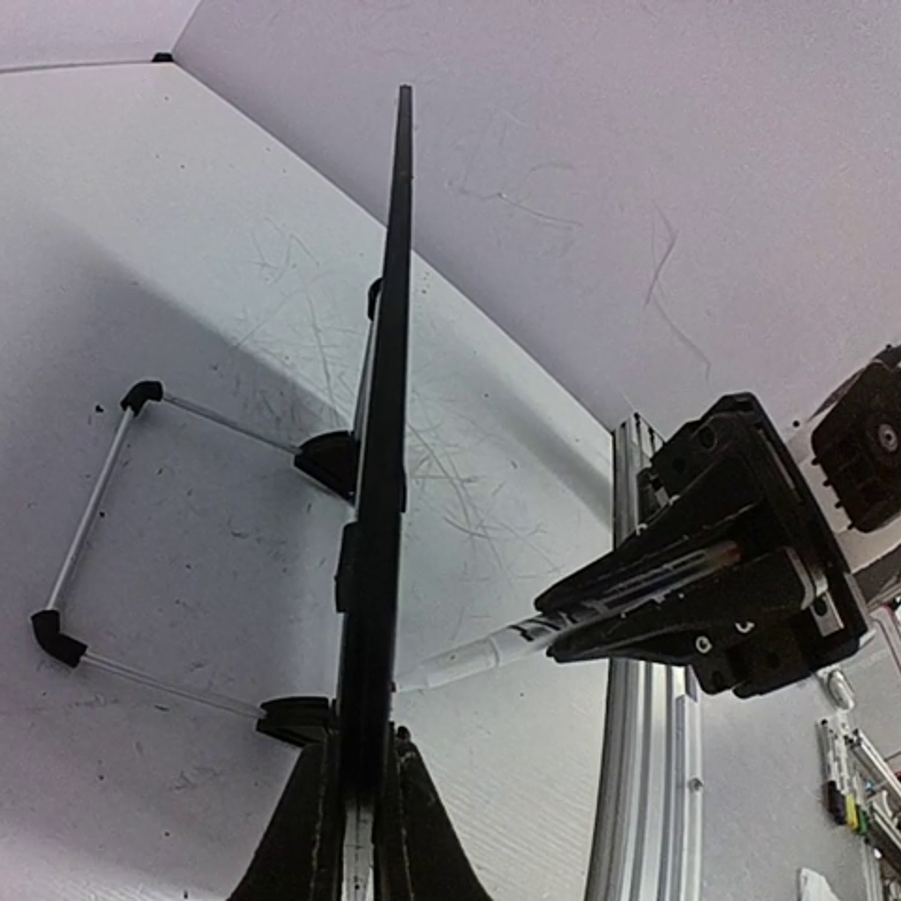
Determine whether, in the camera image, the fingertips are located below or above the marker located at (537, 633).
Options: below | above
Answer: below
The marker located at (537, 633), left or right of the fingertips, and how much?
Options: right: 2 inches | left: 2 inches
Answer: right: 2 inches
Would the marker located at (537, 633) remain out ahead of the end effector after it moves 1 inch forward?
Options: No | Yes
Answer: Yes
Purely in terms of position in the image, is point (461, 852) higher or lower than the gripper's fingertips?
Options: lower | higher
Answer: lower
